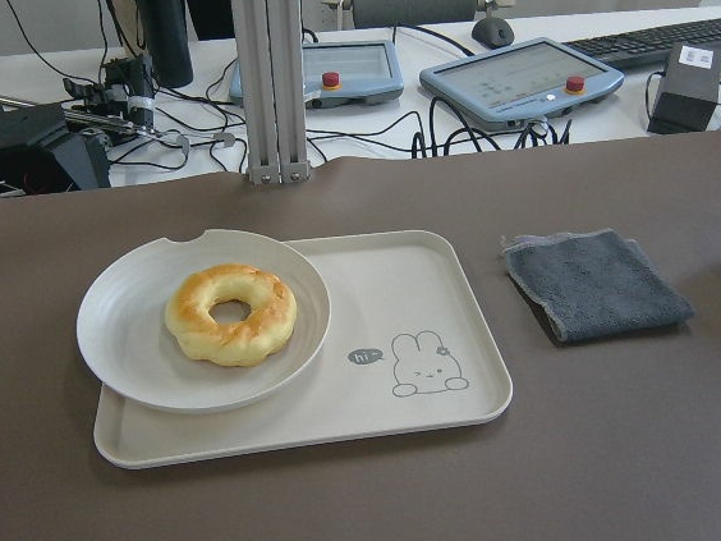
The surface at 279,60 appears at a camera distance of fifty-seven centimetres.
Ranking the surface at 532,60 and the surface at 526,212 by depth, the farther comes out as the surface at 532,60.
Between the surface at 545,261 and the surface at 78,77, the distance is ninety-six centimetres.
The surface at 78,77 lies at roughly one hundred eleven centimetres from the camera.
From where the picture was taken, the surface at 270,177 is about sixty-five centimetres away.
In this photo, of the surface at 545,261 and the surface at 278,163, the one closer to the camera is the surface at 545,261.
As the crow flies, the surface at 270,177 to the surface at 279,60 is thirteen centimetres.
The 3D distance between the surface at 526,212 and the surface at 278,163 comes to twenty-seven centimetres.
